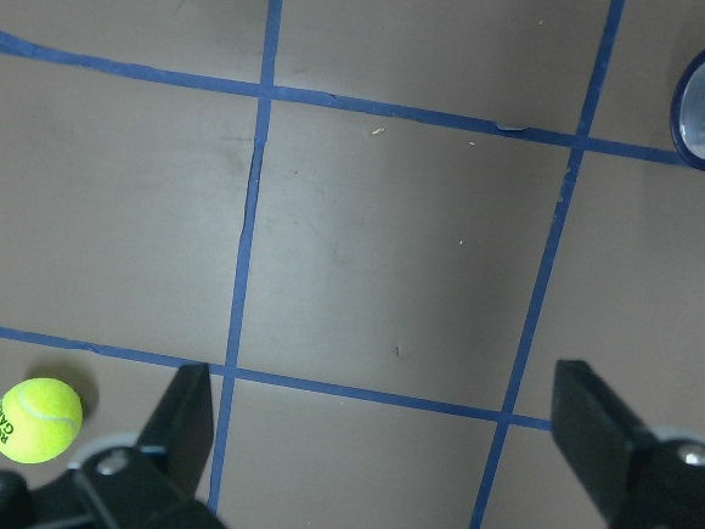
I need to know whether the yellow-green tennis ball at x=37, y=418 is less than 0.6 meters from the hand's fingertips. Yes.
